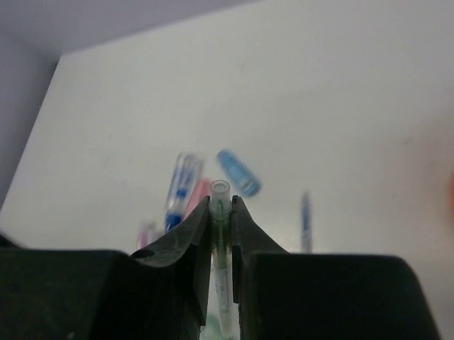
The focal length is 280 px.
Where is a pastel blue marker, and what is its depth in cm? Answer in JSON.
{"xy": [243, 180], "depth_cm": 40.3}
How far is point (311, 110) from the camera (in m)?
0.405
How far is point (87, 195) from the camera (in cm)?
52.0
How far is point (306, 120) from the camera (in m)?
0.402
